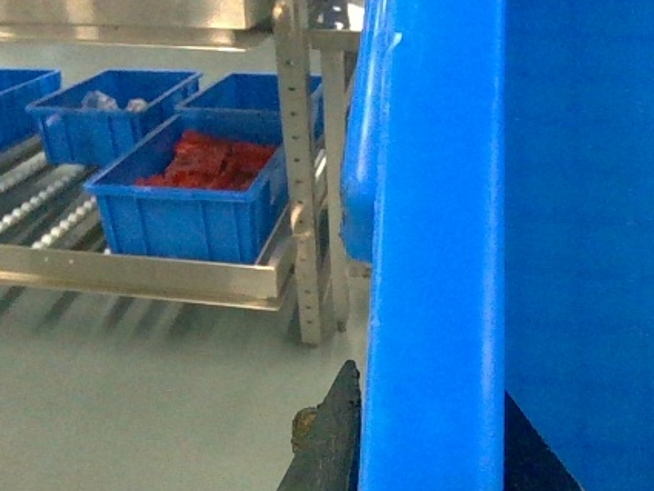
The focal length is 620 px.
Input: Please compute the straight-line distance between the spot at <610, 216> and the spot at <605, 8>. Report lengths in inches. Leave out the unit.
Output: 3.6
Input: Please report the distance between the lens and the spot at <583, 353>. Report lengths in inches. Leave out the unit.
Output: 8.6
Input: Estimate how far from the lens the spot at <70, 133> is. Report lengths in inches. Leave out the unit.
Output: 71.2
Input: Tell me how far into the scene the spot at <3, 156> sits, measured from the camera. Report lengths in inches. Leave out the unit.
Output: 73.6
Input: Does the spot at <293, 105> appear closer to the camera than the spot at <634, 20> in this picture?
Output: No.
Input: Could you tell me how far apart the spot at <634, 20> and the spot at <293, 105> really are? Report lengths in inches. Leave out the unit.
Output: 38.1
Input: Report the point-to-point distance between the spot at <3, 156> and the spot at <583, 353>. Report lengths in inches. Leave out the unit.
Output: 77.8
